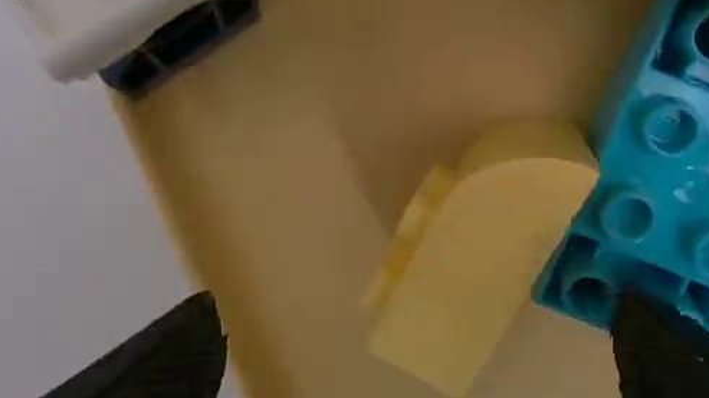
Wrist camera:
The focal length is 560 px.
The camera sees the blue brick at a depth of 4in.
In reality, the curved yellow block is 1in wide.
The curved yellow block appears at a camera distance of 4in.
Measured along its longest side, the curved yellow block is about 2in.
